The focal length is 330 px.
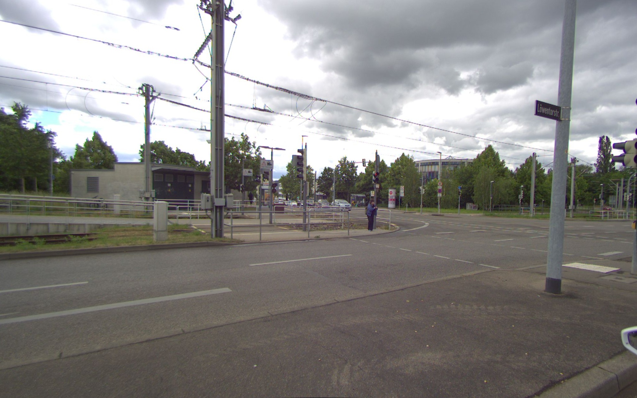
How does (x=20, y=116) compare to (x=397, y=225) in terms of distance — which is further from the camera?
(x=20, y=116)

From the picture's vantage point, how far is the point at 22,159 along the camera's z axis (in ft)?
80.7

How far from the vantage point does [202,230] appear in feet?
45.7

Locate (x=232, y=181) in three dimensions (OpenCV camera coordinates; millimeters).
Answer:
(-8848, -1870, 32740)

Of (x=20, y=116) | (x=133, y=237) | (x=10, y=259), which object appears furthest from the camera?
(x=20, y=116)

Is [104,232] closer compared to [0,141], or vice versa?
[104,232]

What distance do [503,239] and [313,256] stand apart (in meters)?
8.33

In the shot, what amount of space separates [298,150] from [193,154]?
51963mm

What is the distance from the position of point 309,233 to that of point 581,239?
10.9 m

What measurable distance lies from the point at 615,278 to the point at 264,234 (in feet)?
32.3

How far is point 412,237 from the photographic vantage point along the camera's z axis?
12.7 metres

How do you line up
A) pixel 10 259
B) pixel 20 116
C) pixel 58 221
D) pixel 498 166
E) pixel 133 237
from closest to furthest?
1. pixel 10 259
2. pixel 133 237
3. pixel 58 221
4. pixel 20 116
5. pixel 498 166

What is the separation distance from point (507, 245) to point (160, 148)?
4968cm

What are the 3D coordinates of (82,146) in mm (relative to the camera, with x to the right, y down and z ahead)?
(-29637, -6605, 40650)

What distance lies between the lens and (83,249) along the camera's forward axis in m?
8.27

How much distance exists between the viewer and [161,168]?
1098 inches

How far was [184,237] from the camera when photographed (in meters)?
9.99

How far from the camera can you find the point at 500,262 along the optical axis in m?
8.06

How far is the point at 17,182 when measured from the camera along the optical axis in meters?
31.3

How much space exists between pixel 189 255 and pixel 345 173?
229 ft

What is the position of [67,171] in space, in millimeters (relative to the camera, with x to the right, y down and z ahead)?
(-25603, -2863, 32938)

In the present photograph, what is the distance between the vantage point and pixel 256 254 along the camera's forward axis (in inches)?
331

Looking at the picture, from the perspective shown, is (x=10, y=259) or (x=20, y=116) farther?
(x=20, y=116)
